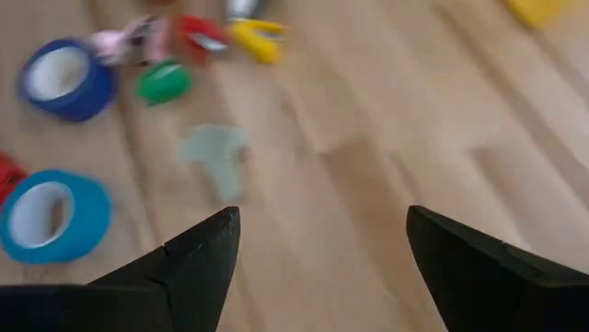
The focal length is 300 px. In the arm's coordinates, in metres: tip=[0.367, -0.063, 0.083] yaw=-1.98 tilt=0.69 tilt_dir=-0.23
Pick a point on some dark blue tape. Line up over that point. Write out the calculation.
Dark blue tape: pixel (76, 106)
Going straight down, the gripper lands at: (336, 238)
Gap right in the picture ≈ -0.193 m
Gap up in the picture ≈ 0.096 m
Picture right, in the arm's axes = (cos(yaw), sin(yaw)) = (cos(-1.98), sin(-1.98)) = (-0.398, -0.917)
Picture up, in the arm's axes = (-sin(yaw), cos(yaw)) = (0.917, -0.398)
Move = gap right × picture right + gap up × picture up = -0.193 × (-0.398, -0.917) + 0.096 × (0.917, -0.398) = (0.165, 0.139) m
Target = tip + move = (0.367, -0.063) + (0.165, 0.139) = (0.532, 0.076) m
Length of the move = √(0.165² + 0.139²) = 0.216 m
Lined up already (within 0.02 m)? 0.216 ≥ 0.02, so no
